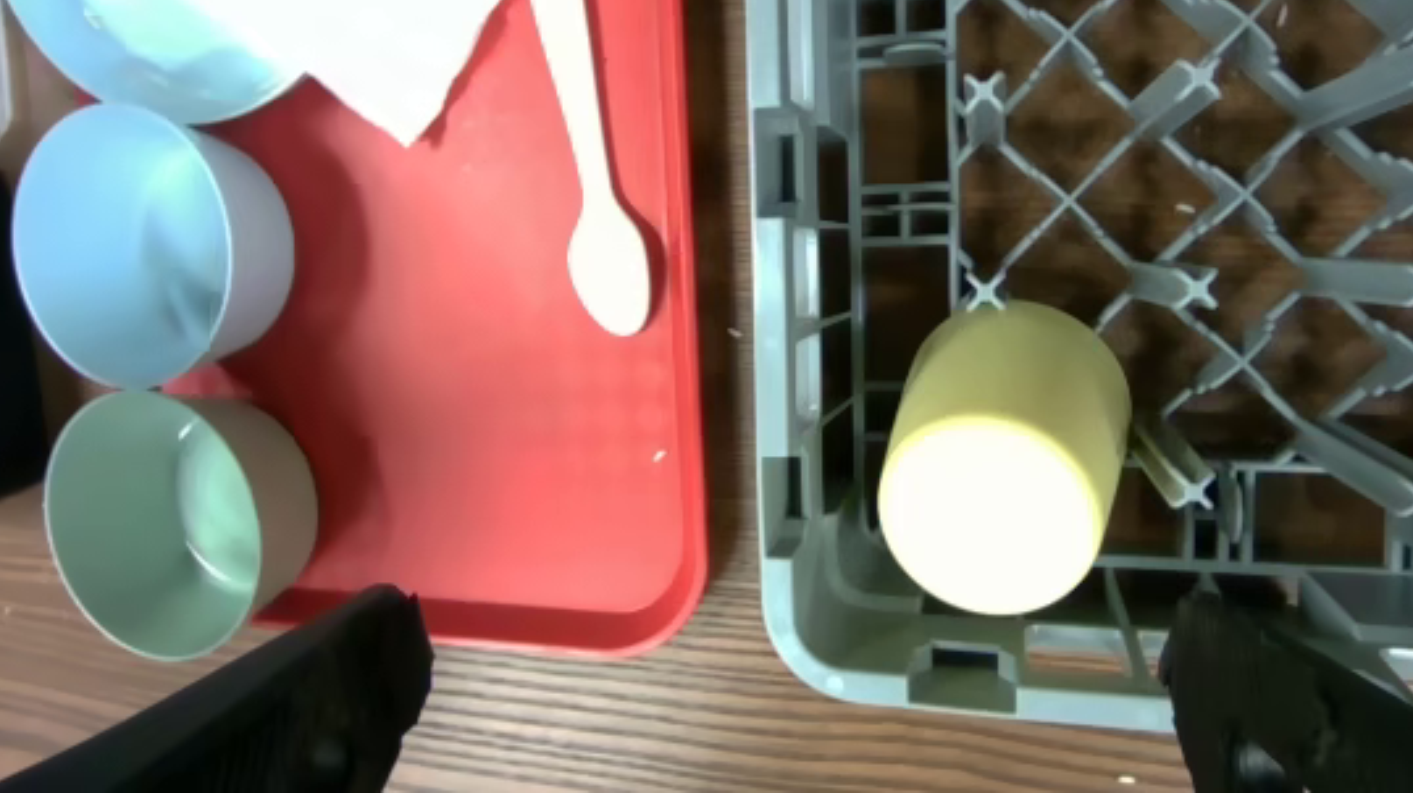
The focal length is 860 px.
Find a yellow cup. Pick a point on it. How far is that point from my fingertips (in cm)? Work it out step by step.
Where the fingertips would meet: pixel (788, 631), depth ≈ 9.5 cm
Yellow cup: pixel (1001, 458), depth ≈ 21.2 cm
Ahead = object depth - fingertip depth = 21.2 - 9.5 = 11.7 cm
Right of the fingertips ≈ 5.3 cm
Down from the fingertips ≈ 0.0 cm
Distance = sqrt(ahead^2 + right^2 + down^2) = sqrt(11.7^2 + 5.3^2 + 0.0^2) = 12.8 cm
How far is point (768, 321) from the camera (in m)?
0.234
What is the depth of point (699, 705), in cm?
35.6
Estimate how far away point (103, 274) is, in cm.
38.8
